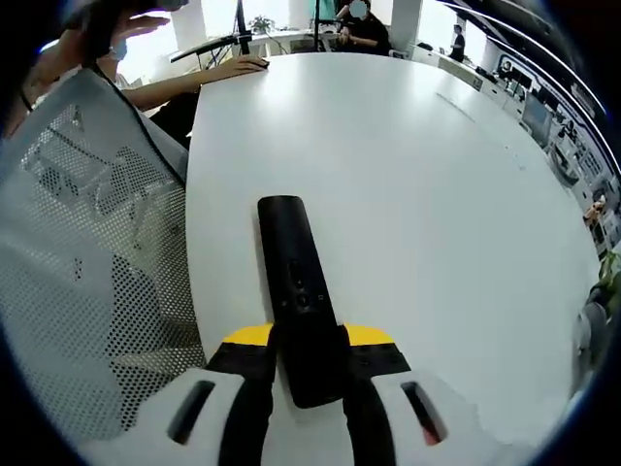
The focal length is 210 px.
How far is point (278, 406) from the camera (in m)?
0.10
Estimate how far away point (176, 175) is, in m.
0.20
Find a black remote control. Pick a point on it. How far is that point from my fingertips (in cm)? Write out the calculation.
Where the fingertips would meet: at (325, 317), depth ~ 12.8 cm
Black remote control: at (313, 345), depth ~ 10.3 cm
Ahead = object depth - fingertip depth = 10.3 - 12.8 = -2.5 cm
Right of the fingertips ~ -0.8 cm
Down from the fingertips ~ 0.7 cm
Distance = sqrt(ahead**2 + right**2 + down**2) = sqrt((-2.5)**2 + (-0.8)**2 + 0.7**2) = 2.7 cm
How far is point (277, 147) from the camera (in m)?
0.21
